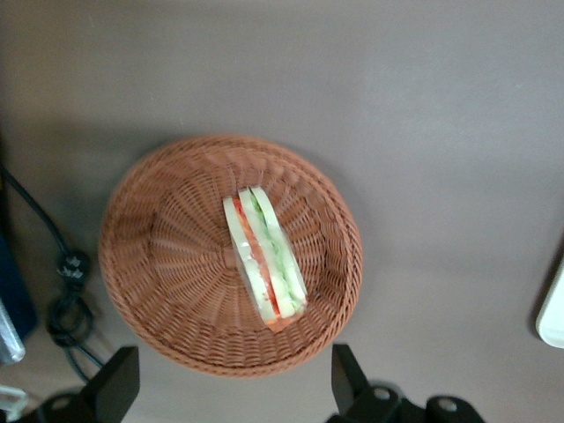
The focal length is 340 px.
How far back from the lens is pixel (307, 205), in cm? 39.0
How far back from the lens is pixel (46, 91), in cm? 38.8
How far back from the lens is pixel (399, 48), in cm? 36.2
